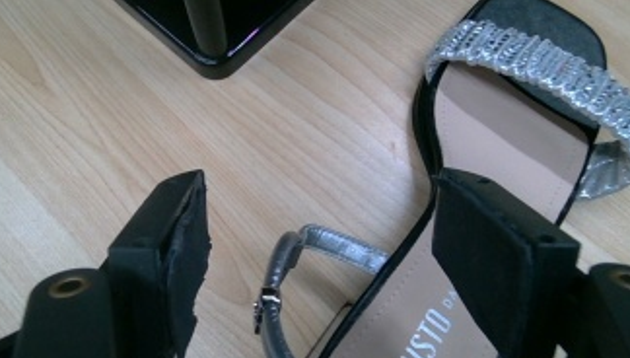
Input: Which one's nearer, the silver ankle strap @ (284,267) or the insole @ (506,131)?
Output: the silver ankle strap
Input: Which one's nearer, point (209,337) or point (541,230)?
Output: point (541,230)
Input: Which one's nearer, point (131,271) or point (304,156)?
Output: point (131,271)
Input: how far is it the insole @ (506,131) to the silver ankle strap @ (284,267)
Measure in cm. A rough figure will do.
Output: 13cm
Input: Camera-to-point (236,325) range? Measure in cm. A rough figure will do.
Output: 18cm
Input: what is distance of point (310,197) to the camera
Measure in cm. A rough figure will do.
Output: 20cm
